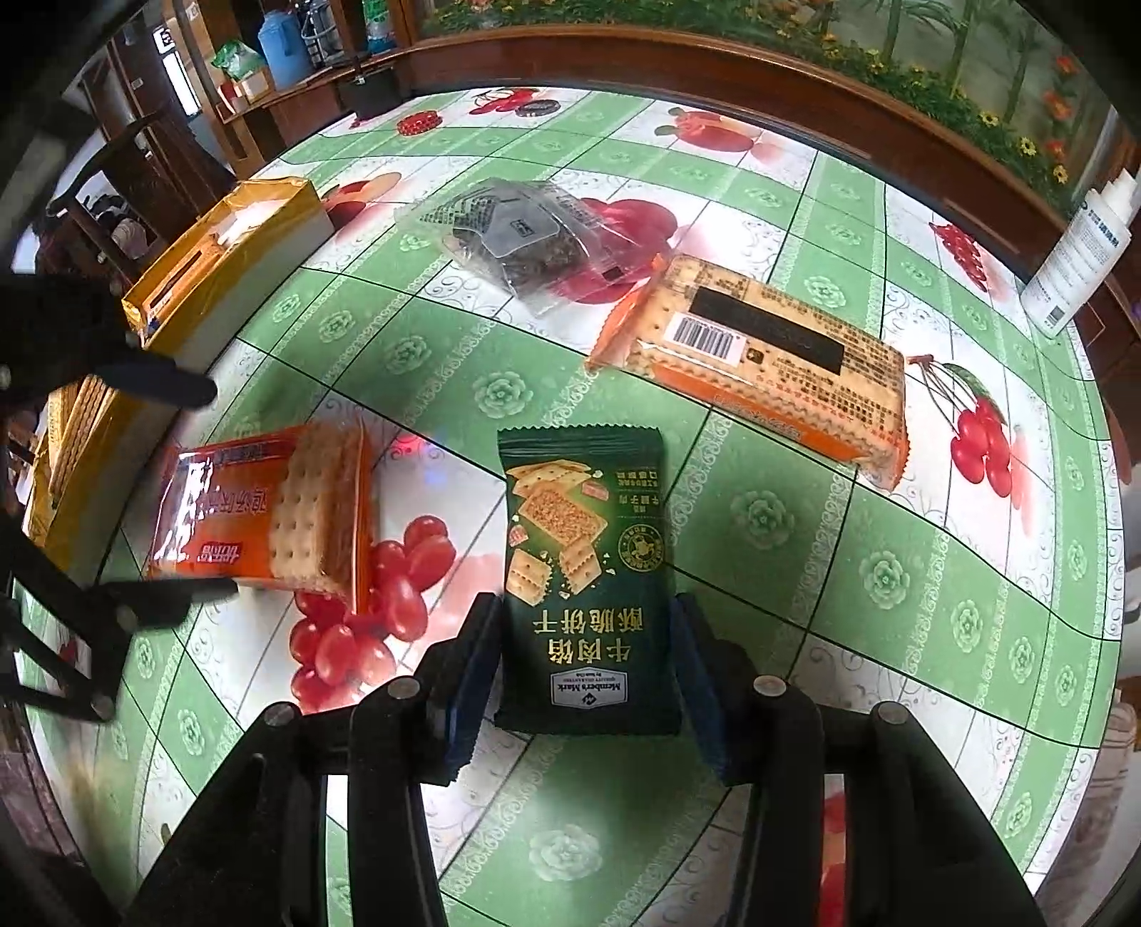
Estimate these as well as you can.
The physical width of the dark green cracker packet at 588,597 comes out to 44 mm.
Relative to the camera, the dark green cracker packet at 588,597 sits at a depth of 115 mm.
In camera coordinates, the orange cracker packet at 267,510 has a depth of 114 mm.
